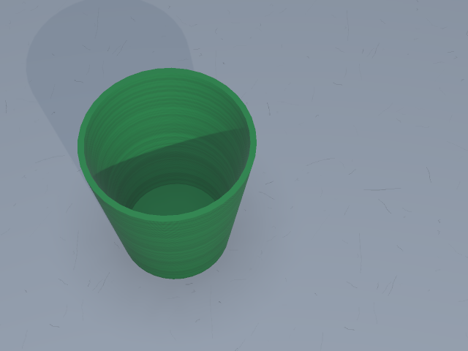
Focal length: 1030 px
<question>How long would a straight line from the cup @ (x=169, y=166) to the point at (x=131, y=121) be?
(1) 2.8 cm
(2) 1.6 cm
(3) 4.9 cm</question>
<answer>(3) 4.9 cm</answer>
<question>Can you tell how far the cup @ (x=169, y=166) is from the camera?
(1) 117.5 cm
(2) 27.3 cm
(3) 56.7 cm</question>
<answer>(3) 56.7 cm</answer>
<question>Checking: how far is the point at (x=115, y=197) from my camera right now?
(1) 54.4 cm
(2) 25.4 cm
(3) 79.6 cm
(4) 37.2 cm</question>
<answer>(1) 54.4 cm</answer>
<question>please estimate depth for the point at (x=131, y=121)
(1) 208.7 cm
(2) 52.6 cm
(3) 104.8 cm
(4) 26.4 cm</question>
<answer>(2) 52.6 cm</answer>
